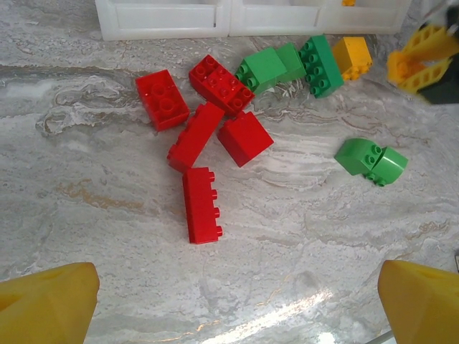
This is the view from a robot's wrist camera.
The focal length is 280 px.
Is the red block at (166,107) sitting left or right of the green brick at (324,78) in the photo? left
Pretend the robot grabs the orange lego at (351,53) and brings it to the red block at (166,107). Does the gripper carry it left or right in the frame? left
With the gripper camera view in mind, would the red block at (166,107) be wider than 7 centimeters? no
